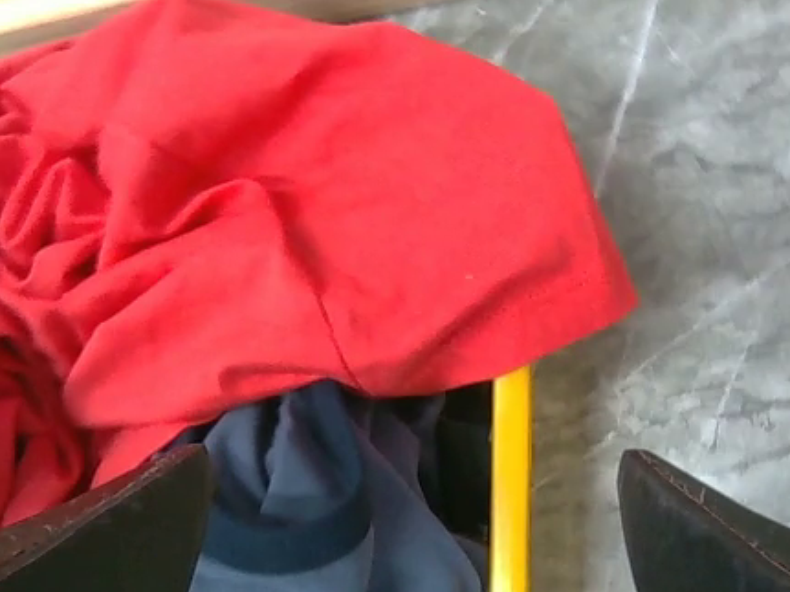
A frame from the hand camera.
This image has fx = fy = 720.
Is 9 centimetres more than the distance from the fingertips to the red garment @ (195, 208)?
No.
